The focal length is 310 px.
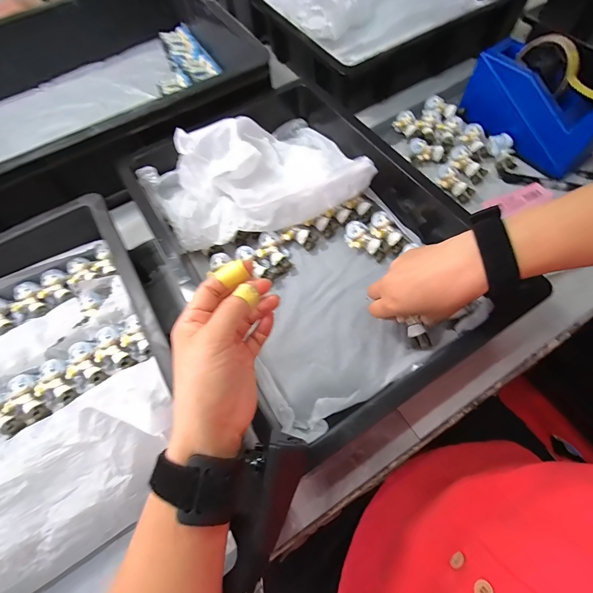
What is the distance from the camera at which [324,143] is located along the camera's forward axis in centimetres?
48.7

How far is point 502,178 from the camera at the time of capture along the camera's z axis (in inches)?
18.51

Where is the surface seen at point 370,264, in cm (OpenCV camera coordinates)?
(10.1, -4.3, 42.4)

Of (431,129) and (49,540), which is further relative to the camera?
(431,129)

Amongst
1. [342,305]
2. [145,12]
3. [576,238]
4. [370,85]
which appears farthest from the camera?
[145,12]

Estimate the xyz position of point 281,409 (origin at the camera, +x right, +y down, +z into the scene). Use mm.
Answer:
(-15, 113, 310)

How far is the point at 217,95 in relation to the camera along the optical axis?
465 millimetres

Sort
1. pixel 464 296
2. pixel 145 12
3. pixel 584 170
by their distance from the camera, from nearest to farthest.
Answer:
pixel 464 296, pixel 584 170, pixel 145 12

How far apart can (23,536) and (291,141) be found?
565 millimetres

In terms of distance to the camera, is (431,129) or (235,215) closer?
(235,215)

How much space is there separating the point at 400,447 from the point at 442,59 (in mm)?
679

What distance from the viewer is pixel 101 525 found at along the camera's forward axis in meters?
0.282

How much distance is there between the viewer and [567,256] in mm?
215

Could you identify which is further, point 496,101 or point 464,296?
point 496,101

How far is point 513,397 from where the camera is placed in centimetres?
63.5

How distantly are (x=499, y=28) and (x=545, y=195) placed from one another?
14.65 inches

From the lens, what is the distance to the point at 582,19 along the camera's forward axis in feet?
1.415

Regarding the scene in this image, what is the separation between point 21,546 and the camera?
26.7cm

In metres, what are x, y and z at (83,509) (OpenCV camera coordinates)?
(-0.188, 0.188, 0.276)

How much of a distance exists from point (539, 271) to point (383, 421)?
21.2cm

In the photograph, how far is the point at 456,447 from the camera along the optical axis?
411 mm

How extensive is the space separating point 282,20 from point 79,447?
699mm

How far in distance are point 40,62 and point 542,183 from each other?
911 mm
